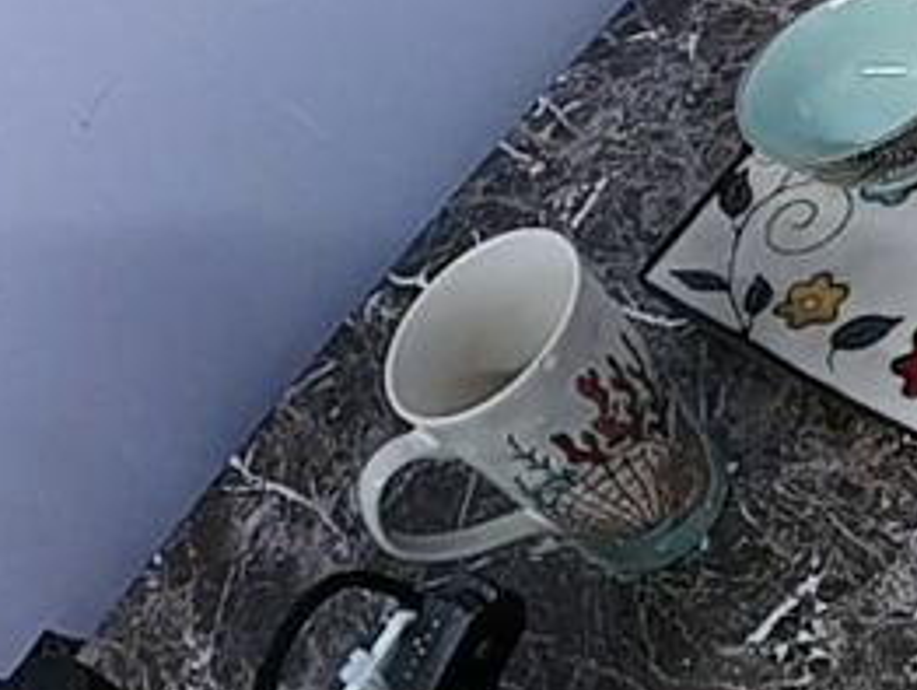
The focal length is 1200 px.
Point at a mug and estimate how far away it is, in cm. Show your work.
Location: (596, 481)
Edges: (540, 538), (550, 233)
Size in the image = sqrt((550 - 540)**2 + (538 - 233)**2) = 305 px
Physical size ~ 12.9 cm
Depth = focal length * physical size / size in the image = 1200 * 12.9 / 305 = 50.8 cm
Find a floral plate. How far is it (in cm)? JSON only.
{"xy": [890, 299], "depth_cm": 52.9}
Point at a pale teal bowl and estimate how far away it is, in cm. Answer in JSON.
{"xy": [852, 96], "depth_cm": 57.0}
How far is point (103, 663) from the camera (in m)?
0.716
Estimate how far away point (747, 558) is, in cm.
50.1
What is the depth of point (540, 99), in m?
0.881
